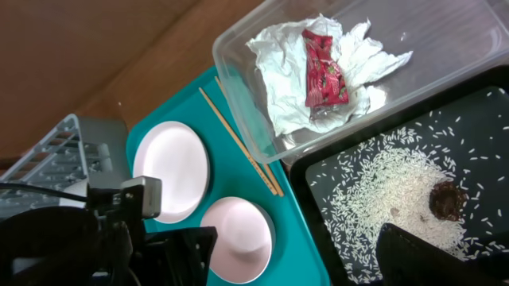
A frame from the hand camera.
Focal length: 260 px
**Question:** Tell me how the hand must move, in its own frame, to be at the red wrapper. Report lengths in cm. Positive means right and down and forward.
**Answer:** 8.9, -1.5, 26.7

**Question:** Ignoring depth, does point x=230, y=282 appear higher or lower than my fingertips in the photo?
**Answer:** lower

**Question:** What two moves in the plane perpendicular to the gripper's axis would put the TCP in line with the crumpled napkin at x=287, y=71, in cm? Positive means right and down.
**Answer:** 5.0, -0.7

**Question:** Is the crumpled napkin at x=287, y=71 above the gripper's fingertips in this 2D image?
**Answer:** yes

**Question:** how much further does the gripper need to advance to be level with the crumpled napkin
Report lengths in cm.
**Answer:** 31.9

